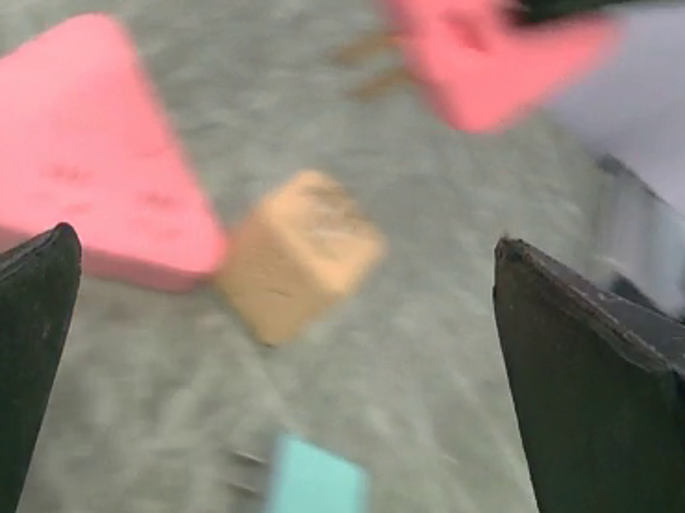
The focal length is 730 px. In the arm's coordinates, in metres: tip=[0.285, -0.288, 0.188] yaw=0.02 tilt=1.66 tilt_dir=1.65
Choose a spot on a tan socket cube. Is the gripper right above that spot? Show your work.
Tan socket cube: at (304, 250)
Going straight down, the gripper lands at: (26, 509)
Gap right in the picture ≈ 0.074 m
Gap up in the picture ≈ 0.108 m
Picture right, in the arm's axes = (cos(yaw), sin(yaw)) = (cos(0.02), sin(0.02)) = (1.000, 0.020)
Picture up, in the arm's axes = (-sin(yaw), cos(yaw)) = (-0.020, 1.000)
Move = gap right * picture right + gap up * picture up = 0.074 * (1.000, 0.020) + 0.108 * (-0.020, 1.000) = (0.072, 0.109) m
Goal = tip + move = (0.285, -0.288) + (0.072, 0.109) = (0.357, -0.179) m
Length of the move = sqrt(0.072^2 + 0.109^2) = 0.131 m
Lined up (within 0.02 m)? 0.131 >= 0.02, so no
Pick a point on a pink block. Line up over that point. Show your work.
Pink block: at (58, 132)
Going straight down, the gripper lands at: (26, 509)
Gap right in the picture ≈ -0.039 m, ignoring height (the point only appears right of the landing spot because of the viewpoint)
Gap up in the picture ≈ 0.134 m
Picture right, in the arm's axes = (cos(yaw), sin(yaw)) = (cos(0.02), sin(0.02)) = (1.000, 0.020)
Picture up, in the arm's axes = (-sin(yaw), cos(yaw)) = (-0.020, 1.000)
Move = gap right * picture right + gap up * picture up = -0.039 * (1.000, 0.020) + 0.134 * (-0.020, 1.000) = (-0.042, 0.133) m
Goal = tip + move = (0.285, -0.288) + (-0.042, 0.133) = (0.243, -0.155) m
Length of the move = sqrt((-0.042)^2 + 0.133^2) = 0.139 m
Lined up to begin with (within 0.02 m)? 0.139 >= 0.02, so no
